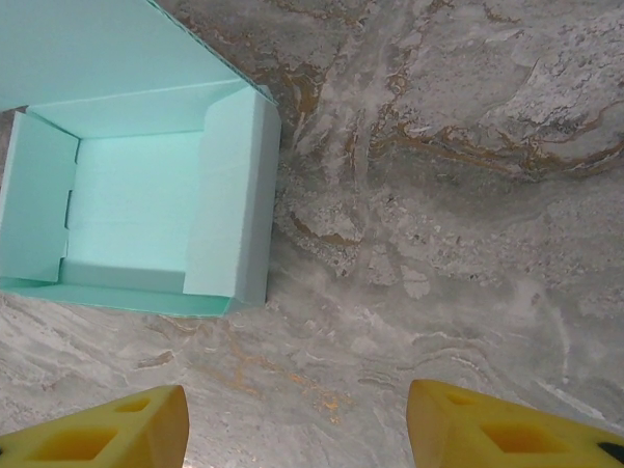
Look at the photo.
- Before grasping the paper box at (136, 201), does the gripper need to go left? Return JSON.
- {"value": true}
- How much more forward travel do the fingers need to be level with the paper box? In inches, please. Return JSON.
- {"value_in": 6.7}
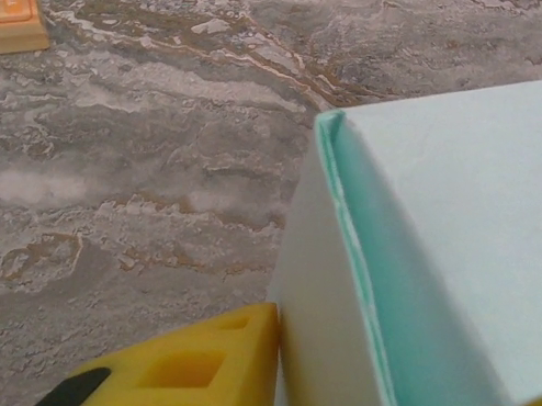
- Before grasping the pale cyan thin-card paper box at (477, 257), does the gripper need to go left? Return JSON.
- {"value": false}
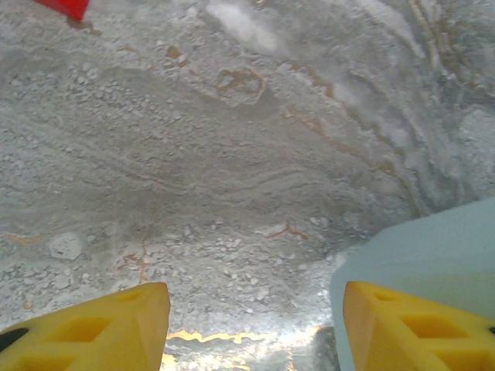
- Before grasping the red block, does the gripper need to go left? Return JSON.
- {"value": true}
